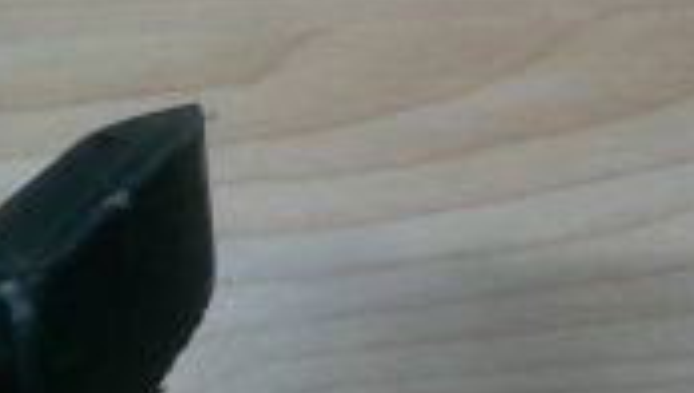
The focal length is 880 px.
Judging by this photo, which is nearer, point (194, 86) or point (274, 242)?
point (274, 242)

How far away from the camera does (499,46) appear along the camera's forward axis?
161 millimetres

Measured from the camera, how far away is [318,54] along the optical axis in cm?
17.1

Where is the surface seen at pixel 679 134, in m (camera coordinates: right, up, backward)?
(0.056, 0.010, -0.140)

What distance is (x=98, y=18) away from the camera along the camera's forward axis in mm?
192

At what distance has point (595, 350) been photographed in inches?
4.84

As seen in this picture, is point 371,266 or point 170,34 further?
point 170,34

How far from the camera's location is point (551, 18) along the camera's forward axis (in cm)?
16.1

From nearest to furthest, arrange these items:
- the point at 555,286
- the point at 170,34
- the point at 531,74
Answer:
the point at 555,286 → the point at 531,74 → the point at 170,34

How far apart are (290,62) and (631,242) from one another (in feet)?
0.247

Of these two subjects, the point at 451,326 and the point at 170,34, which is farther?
the point at 170,34

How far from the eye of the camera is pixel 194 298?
0.310ft

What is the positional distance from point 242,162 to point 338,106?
0.020 meters

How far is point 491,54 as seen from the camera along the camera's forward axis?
0.524 ft

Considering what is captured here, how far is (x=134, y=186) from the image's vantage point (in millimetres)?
80

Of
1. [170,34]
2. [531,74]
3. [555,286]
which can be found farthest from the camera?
[170,34]

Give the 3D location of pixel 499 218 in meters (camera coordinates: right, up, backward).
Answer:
(0.025, -0.003, -0.140)

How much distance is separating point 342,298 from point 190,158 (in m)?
0.054

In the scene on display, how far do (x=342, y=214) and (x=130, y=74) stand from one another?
6.0 cm

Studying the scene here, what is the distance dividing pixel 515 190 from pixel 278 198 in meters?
0.040

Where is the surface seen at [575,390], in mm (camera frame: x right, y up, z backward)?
(32, -27, -121)

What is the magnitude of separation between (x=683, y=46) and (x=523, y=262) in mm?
53

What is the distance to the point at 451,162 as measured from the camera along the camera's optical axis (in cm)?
14.8
